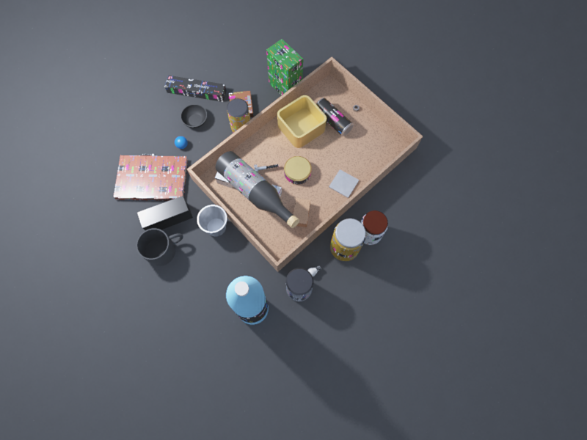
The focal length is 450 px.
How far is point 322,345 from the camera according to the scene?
1.252 meters

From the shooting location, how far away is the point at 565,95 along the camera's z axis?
1523 millimetres

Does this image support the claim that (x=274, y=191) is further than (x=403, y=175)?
No

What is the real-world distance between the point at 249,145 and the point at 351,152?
32.7 cm

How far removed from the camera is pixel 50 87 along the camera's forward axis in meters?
1.523

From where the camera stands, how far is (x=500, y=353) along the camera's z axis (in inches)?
49.10

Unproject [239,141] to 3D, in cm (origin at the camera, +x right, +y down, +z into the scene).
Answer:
(-17.1, -25.0, 143.3)

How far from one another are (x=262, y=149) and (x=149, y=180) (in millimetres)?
362

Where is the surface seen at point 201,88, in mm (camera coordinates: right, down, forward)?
(-302, -432, 1483)

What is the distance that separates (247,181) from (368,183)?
0.357 metres

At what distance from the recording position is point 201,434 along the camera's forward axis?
46.31 inches

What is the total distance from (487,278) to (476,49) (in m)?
0.816

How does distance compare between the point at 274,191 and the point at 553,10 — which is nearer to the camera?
the point at 274,191

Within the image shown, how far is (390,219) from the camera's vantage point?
1.374 m

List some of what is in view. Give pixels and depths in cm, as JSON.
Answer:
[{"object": "bottle", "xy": [247, 300], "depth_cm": 101.9}, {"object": "box", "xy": [284, 67], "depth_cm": 135.8}, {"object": "block", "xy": [165, 214], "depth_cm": 130.6}, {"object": "tile", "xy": [343, 183], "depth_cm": 140.2}]

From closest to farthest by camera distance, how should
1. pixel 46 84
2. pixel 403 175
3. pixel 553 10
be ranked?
pixel 403 175 → pixel 46 84 → pixel 553 10

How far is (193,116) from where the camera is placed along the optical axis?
1484 millimetres

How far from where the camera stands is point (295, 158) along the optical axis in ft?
4.586
